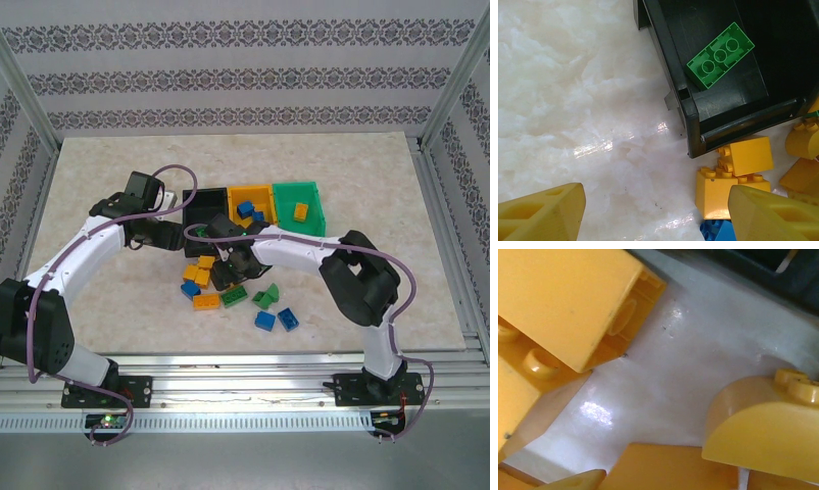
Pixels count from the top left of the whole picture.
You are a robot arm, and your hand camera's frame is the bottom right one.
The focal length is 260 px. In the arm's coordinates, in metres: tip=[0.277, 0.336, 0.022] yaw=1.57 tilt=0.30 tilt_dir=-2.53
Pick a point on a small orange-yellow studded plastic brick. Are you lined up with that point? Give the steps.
Small orange-yellow studded plastic brick: at (663, 467)
Going straight down, the gripper lands at: (678, 482)
Gap right in the picture ≈ -0.004 m
Gap up in the picture ≈ 0.008 m
Picture right, in the arm's axes = (cos(yaw), sin(yaw)) = (cos(1.57), sin(1.57)) = (0.001, 1.000)
Picture up, in the arm's axes = (-sin(yaw), cos(yaw)) = (-1.000, 0.001)
Move = gap right · picture right + gap up · picture up = -0.004 · (0.001, 1.000) + 0.008 · (-1.000, 0.001) = (-0.008, -0.004) m
Target = tip + move = (0.277, 0.336) + (-0.008, -0.004) = (0.269, 0.332) m
Distance to move = √((-0.008)² + (-0.004)²) = 0.009 m
Lined up (within 0.02 m)? 0.009 < 0.02, so yes
